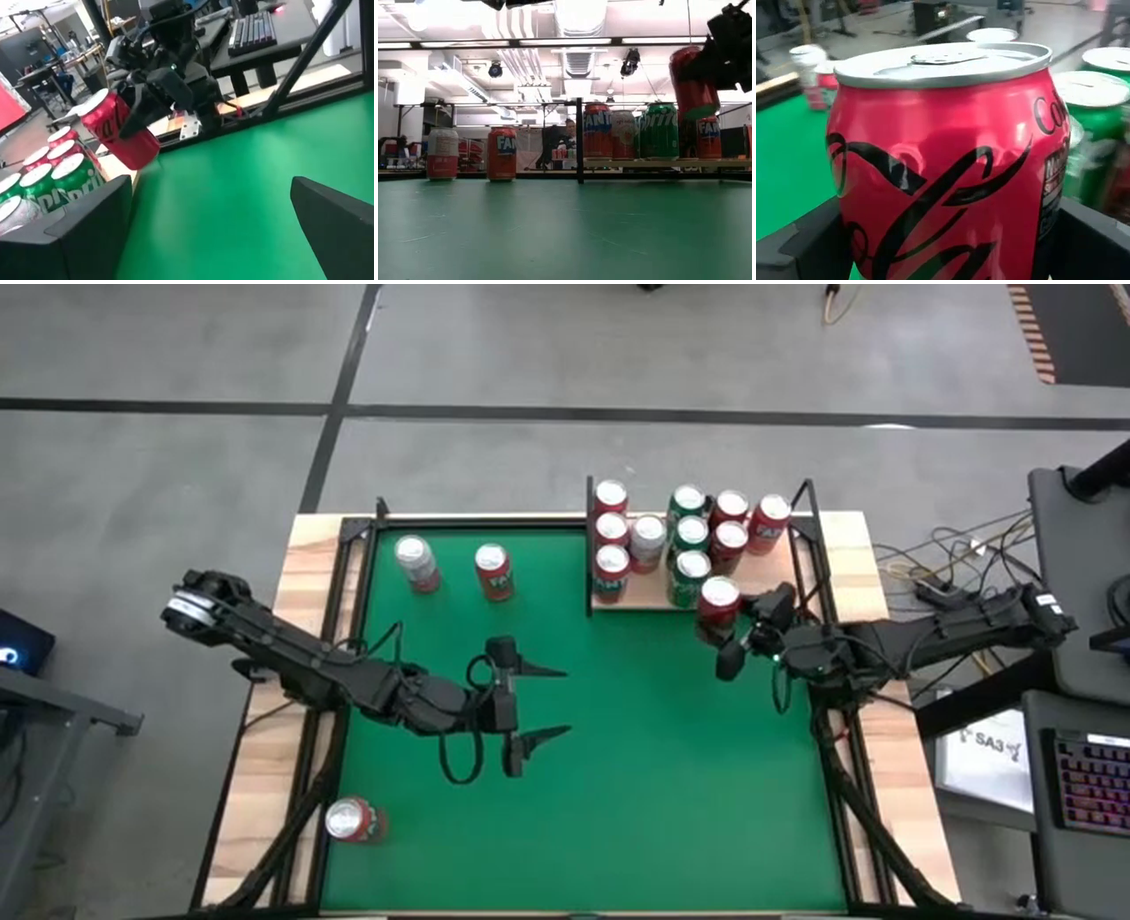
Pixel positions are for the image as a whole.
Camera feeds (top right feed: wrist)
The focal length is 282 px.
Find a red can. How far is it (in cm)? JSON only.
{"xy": [944, 173], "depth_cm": 5.9}
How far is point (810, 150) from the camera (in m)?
0.48
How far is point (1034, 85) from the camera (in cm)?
6.2
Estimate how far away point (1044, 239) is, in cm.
7.4
